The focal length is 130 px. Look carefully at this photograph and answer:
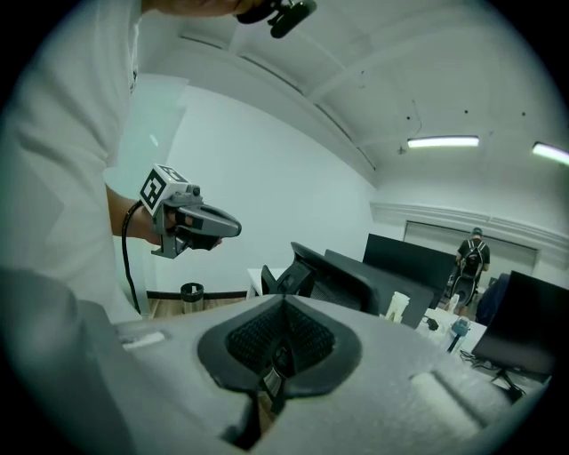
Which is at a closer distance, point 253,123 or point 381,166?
point 253,123

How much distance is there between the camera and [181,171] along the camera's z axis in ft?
4.020

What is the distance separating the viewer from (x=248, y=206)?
5.627 ft

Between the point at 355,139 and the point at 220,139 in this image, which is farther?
the point at 355,139

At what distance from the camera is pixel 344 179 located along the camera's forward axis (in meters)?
2.703

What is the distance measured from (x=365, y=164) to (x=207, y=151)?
154.08 inches

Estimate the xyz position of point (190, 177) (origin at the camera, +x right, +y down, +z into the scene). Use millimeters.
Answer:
(-1081, -581, 1293)

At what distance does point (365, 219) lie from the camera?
339.9 centimetres

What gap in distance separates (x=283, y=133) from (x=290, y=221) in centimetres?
139.5

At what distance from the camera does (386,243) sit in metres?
0.876

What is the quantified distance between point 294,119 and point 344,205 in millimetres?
1999

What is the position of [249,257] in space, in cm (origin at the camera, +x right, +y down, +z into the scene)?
(-50.0, 41.2, 181.4)

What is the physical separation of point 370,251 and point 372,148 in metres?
3.653

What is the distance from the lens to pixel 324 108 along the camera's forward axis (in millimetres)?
2250

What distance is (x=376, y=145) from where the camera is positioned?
285.1cm

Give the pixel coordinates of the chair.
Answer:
(342,277)

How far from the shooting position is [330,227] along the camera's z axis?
2604 millimetres

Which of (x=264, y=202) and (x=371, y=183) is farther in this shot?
(x=371, y=183)
